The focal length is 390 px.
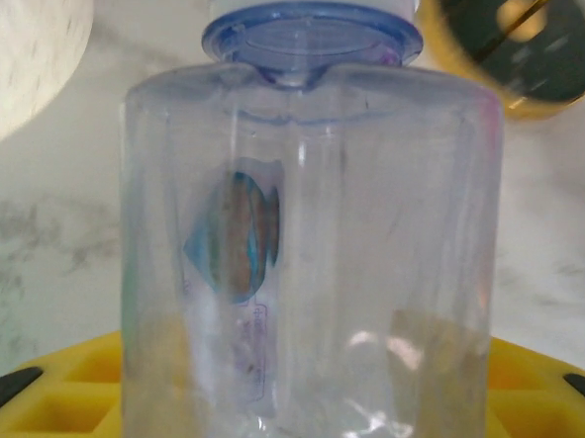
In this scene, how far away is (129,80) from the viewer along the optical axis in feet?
0.751

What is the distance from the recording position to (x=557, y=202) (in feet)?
0.917

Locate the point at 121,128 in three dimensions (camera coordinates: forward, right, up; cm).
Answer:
(21.7, -9.6, 5.1)

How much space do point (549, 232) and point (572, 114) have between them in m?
0.110

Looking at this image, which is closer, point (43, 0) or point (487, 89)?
point (43, 0)

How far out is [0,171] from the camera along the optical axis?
0.660ft

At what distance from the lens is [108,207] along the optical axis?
209mm

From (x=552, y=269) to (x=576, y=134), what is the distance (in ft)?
0.384

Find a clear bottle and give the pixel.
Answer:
(309, 251)

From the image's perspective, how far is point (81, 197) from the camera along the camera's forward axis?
20.7 cm

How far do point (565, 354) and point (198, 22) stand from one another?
1.061ft

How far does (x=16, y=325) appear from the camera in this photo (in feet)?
0.613

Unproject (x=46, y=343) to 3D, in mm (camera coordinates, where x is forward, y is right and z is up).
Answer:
(188, -119, -60)

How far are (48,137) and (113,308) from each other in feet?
0.329

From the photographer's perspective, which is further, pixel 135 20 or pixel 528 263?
pixel 528 263

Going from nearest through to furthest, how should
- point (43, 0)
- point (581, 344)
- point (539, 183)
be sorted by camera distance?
1. point (43, 0)
2. point (581, 344)
3. point (539, 183)

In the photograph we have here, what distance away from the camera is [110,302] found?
0.198 m

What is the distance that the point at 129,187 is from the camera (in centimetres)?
20.6
